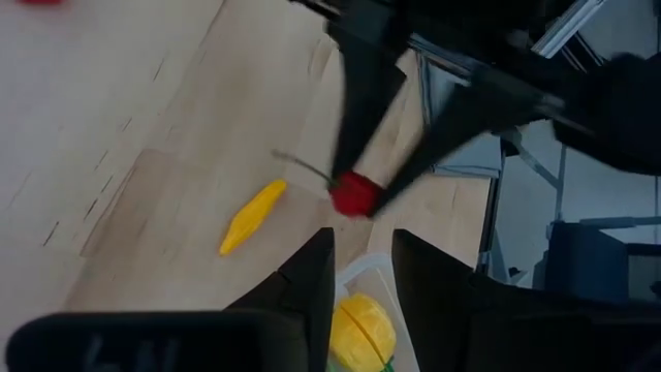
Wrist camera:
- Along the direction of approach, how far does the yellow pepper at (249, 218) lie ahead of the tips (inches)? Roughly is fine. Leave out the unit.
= 4
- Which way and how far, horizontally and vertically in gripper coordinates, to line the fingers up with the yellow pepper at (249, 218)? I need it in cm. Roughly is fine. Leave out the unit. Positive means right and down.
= (-7, 4)
